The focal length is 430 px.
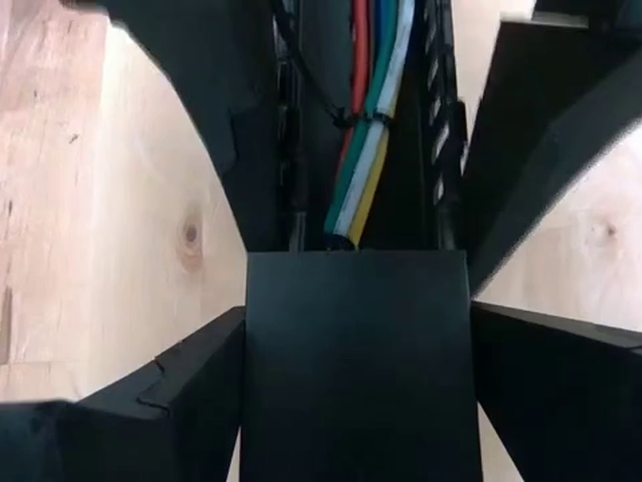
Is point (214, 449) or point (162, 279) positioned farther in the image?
point (162, 279)

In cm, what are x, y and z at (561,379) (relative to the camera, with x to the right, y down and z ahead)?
(3.9, 2.2, 7.0)

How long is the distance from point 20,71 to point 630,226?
24.8cm

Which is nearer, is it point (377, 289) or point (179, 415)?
point (179, 415)

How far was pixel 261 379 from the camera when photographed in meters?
0.09

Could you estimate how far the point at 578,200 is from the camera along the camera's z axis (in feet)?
0.52

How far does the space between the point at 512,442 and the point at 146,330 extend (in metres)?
0.12

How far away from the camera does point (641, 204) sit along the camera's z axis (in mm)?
158

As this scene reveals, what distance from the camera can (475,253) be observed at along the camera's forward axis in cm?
10.2

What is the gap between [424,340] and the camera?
0.09m

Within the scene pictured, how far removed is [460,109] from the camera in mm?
111

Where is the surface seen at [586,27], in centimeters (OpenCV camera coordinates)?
(4.5, -3.7, 7.5)

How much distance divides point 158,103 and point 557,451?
0.17 m

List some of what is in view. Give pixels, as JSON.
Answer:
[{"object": "thin dark ziptie", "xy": [376, 119]}, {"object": "cables", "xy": [363, 81]}]

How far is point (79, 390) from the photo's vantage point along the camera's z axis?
0.489ft

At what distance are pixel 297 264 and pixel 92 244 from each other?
10.4 cm

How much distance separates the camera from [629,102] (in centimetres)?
7.5

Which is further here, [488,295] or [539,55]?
[488,295]
